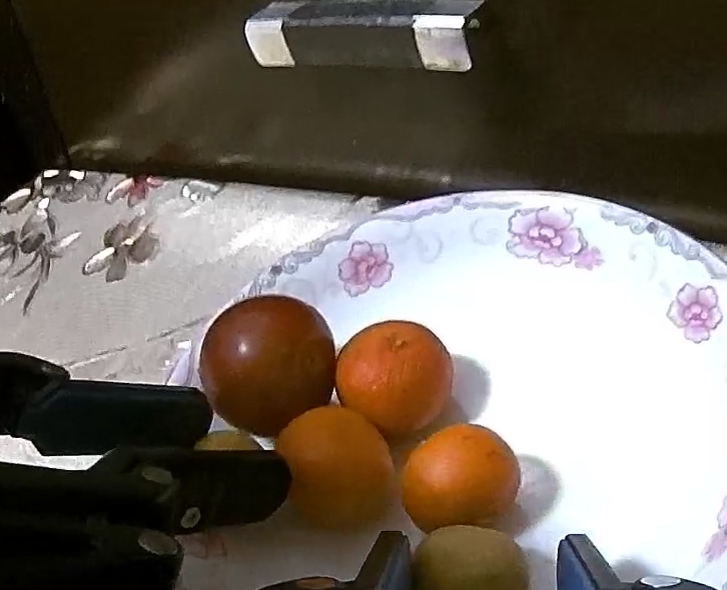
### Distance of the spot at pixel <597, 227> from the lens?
I'd estimate 23.1 centimetres.

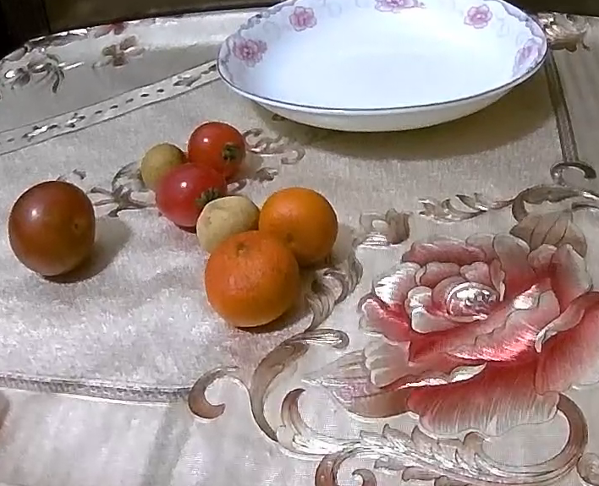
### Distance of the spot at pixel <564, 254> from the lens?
I'd estimate 23.7 centimetres.

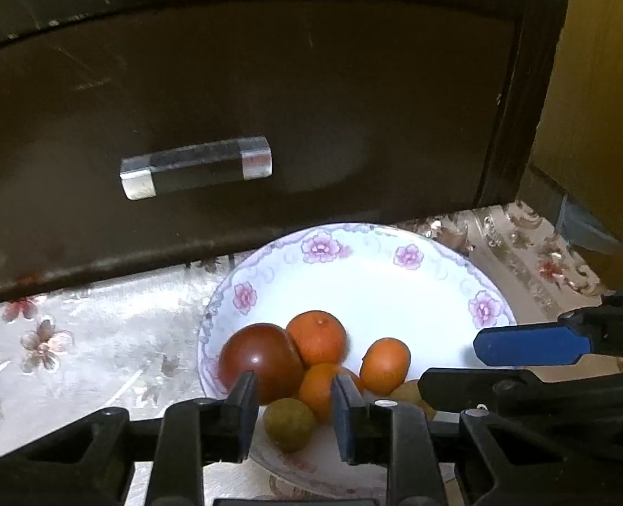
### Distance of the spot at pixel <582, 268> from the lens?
I'd estimate 30.5 centimetres.

